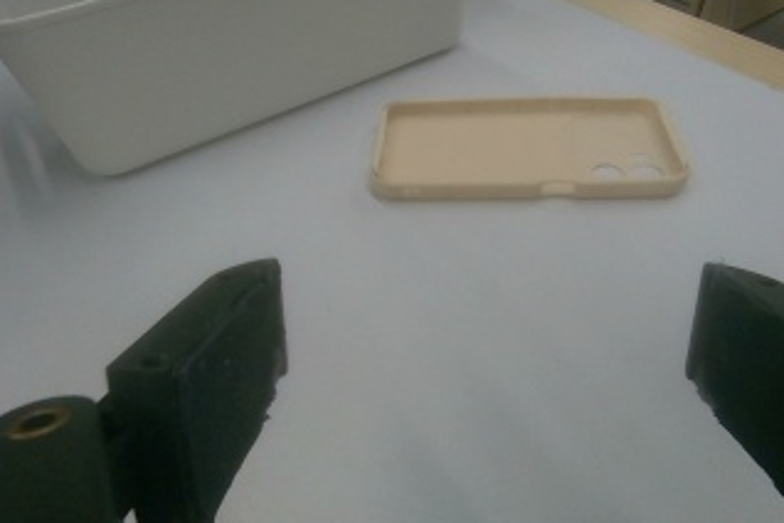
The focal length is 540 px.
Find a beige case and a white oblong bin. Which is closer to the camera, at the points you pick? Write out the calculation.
Beige case: at (578, 146), depth ≈ 30.2 cm
White oblong bin: at (161, 48), depth ≈ 26.9 cm
Compare the depths: 26.9 < 30.2
Closer: white oblong bin
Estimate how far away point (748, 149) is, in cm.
29.6
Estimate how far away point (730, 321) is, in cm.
8.6
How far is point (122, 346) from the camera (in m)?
0.23
